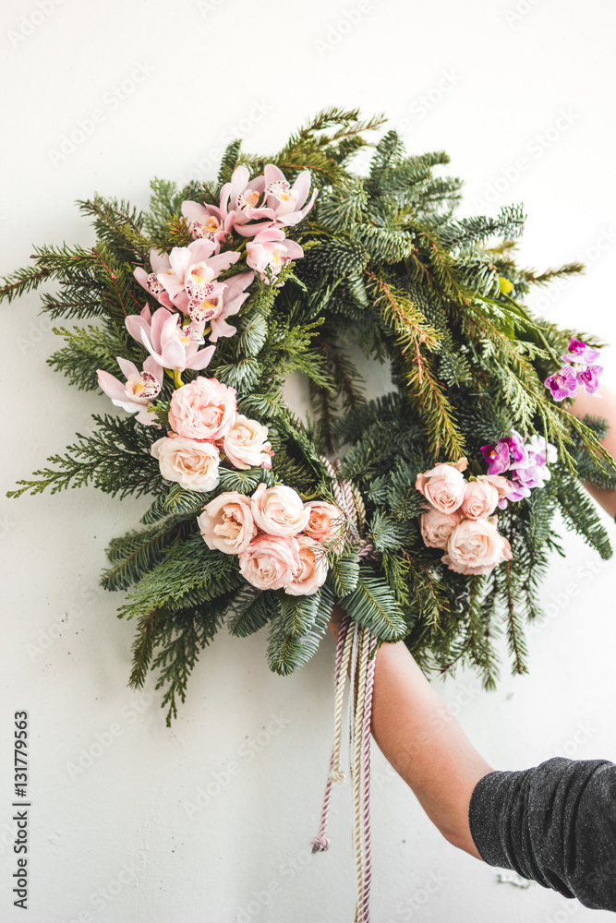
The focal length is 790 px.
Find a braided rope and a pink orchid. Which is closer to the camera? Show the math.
Braided rope: at (338, 731), depth ≈ 75.6 cm
Pink orchid: at (170, 339), depth ≈ 68.6 cm
Comparison: 68.6 < 75.6
Closer to the camera: pink orchid
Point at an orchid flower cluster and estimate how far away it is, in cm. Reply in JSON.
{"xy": [202, 281], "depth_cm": 71.4}
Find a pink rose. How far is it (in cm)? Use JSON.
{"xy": [477, 547], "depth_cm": 74.5}
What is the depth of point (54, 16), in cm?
81.7
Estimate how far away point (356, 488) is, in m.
0.77
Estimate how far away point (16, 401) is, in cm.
80.3
